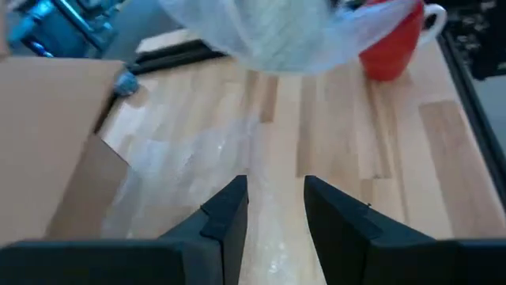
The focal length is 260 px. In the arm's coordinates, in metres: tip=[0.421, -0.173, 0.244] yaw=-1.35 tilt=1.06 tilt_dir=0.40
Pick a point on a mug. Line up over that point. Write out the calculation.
Mug: pixel (385, 58)
Going straight down, the gripper lands: below the image
Offset right in the image ≈ 0.137 m
Offset up in the image ≈ 0.278 m
Image right, in the arm's axes = (cos(yaw), sin(yaw)) = (cos(-1.35), sin(-1.35)) = (0.219, -0.976)
Image up, in the arm's axes = (-sin(yaw), cos(yaw)) = (0.976, 0.219)
Move = offset right × image right + offset up × image up = 0.137 × (0.219, -0.976) + 0.278 × (0.976, 0.219) = (0.301, -0.073) m
New position = tip + move = (0.421, -0.173) + (0.301, -0.073) = (0.722, -0.246) m
Length of the move = √(0.301² + (-0.073)²) = 0.310 m
Lined up before moving (within 0.02 m)? 0.310 ≥ 0.02, so no
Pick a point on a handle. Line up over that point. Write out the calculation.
Handle: pixel (439, 13)
Going straight down, the gripper lands: below the image
Offset right in the image ≈ 0.213 m
Offset up in the image ≈ 0.303 m
Image right, in the arm's axes = (cos(yaw), sin(yaw)) = (cos(-1.35), sin(-1.35)) = (0.219, -0.976)
Image up, in the arm's axes = (-sin(yaw), cos(yaw)) = (0.976, 0.219)
Move = offset right × image right + offset up × image up = 0.213 × (0.219, -0.976) + 0.303 × (0.976, 0.219) = (0.342, -0.142) m
New position = tip + move = (0.421, -0.173) + (0.342, -0.142) = (0.763, -0.315) m
Length of the move = √(0.342² + (-0.142)²) = 0.370 m
Lined up before moving (within 0.02 m)? 0.370 ≥ 0.02, so no
